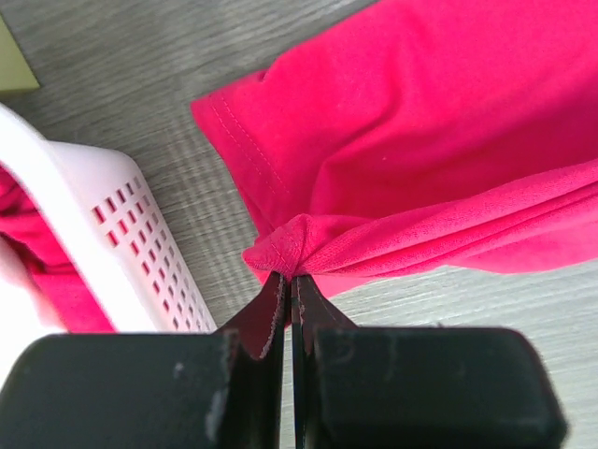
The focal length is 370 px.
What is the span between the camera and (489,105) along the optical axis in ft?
0.60

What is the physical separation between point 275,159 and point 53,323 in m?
0.14

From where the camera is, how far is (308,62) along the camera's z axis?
0.580ft

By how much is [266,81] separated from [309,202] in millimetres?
65

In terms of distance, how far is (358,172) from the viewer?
195 mm

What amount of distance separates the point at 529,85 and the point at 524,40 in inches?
0.82

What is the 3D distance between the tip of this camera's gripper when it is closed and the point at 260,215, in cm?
6.8

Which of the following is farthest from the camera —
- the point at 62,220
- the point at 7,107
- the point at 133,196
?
the point at 7,107

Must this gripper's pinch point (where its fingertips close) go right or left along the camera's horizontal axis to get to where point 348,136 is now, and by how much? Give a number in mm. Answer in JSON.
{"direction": "right", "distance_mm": 29}

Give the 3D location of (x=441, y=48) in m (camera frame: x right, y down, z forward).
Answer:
(0.068, -0.085, 0.173)

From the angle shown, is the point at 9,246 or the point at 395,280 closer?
the point at 9,246

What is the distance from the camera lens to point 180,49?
18.3 cm

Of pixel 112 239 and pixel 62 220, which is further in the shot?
pixel 112 239

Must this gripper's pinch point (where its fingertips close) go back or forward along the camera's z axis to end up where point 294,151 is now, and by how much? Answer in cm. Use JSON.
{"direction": "forward", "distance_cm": 4.5}

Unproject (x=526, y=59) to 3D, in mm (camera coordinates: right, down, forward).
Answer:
(109, -80, 174)

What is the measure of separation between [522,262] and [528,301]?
0.134 ft

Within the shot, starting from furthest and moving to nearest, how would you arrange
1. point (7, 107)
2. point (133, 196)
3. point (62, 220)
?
point (7, 107) → point (133, 196) → point (62, 220)

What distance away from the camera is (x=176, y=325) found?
6.80 inches

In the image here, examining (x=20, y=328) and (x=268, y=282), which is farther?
(x=20, y=328)

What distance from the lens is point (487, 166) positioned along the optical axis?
0.19 metres

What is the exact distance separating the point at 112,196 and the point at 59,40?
0.10 m

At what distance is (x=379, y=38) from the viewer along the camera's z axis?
171 millimetres

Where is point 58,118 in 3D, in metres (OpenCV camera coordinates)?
(-0.134, -0.060, 0.202)

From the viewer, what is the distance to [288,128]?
0.19 m

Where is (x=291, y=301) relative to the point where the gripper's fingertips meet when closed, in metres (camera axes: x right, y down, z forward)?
(0.001, 0.003, -0.044)

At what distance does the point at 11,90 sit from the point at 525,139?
0.841ft

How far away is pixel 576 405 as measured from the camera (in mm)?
257
